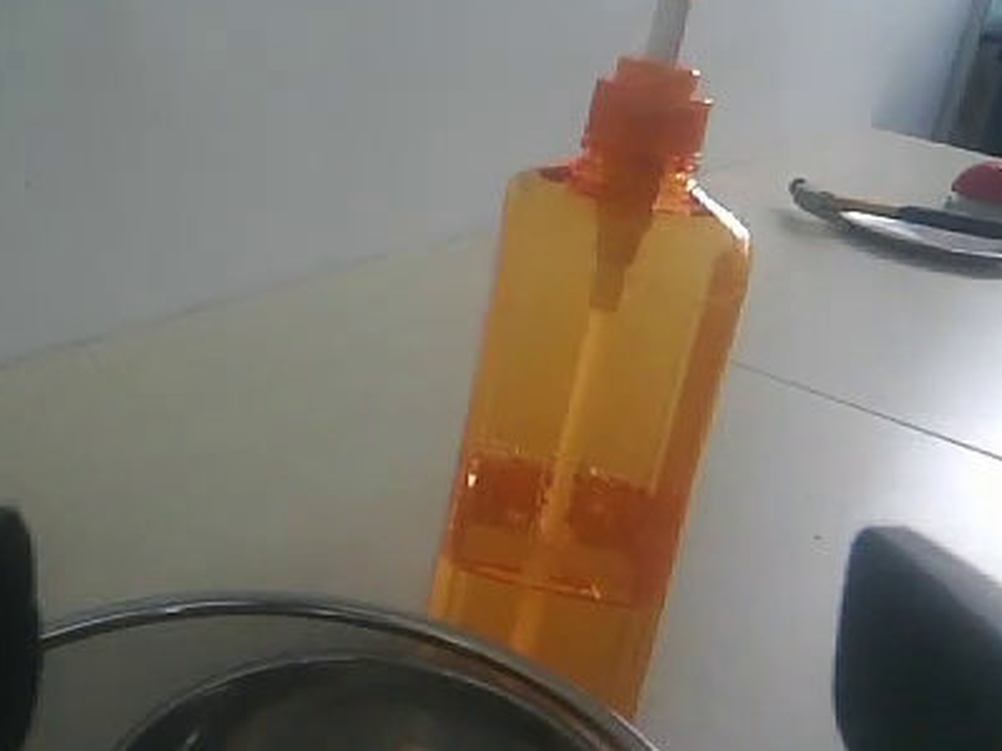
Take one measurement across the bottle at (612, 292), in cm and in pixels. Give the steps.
True size ≈ 7.3 cm
Opposite edges: (498, 262), (737, 326)
Size in the image = √((737 - 498)² + (326 - 262)²) = 247 px
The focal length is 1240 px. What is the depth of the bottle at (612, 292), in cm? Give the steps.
Distance from the camera = focal length · true size / size in the image = 1240 · 7.3 / 247 = 36.6 cm
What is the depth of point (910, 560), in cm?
10.8
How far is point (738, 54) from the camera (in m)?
1.319
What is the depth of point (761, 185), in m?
1.341
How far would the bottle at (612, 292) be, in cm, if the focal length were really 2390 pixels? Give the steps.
Distance from the camera = focal length · true size / size in the image = 2390 · 7.3 / 247 = 70.6 cm
